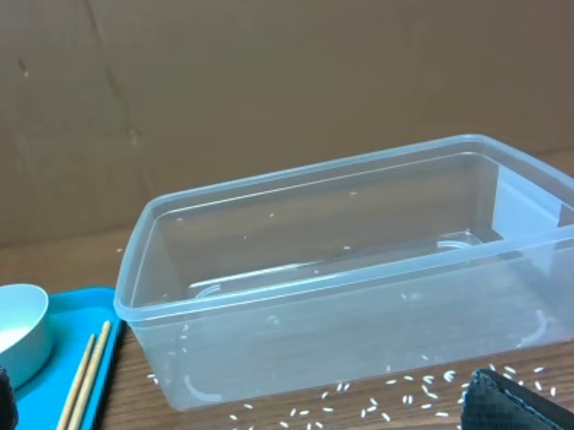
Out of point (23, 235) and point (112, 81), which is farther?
point (23, 235)

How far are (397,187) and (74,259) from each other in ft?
1.304

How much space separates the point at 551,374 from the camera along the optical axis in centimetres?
31.8

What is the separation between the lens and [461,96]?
0.601 m

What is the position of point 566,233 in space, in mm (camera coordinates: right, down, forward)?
(160, 11, 289)

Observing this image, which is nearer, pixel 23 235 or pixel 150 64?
pixel 150 64

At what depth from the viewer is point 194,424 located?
1.042 feet

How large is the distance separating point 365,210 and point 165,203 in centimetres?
19.1

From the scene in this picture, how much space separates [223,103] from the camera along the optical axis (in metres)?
0.578

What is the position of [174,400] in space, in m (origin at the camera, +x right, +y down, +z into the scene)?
(-0.080, 0.132, 0.325)

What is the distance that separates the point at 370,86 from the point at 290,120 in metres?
0.104

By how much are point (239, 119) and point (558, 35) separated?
382 millimetres

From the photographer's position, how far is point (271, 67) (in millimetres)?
564

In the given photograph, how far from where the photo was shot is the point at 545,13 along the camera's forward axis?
56.6 centimetres

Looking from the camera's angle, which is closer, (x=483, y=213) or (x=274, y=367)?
(x=274, y=367)

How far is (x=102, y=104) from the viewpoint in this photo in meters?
0.564

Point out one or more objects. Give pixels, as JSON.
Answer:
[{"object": "clear tub", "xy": [357, 268]}]

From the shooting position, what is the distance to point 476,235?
18.52 inches
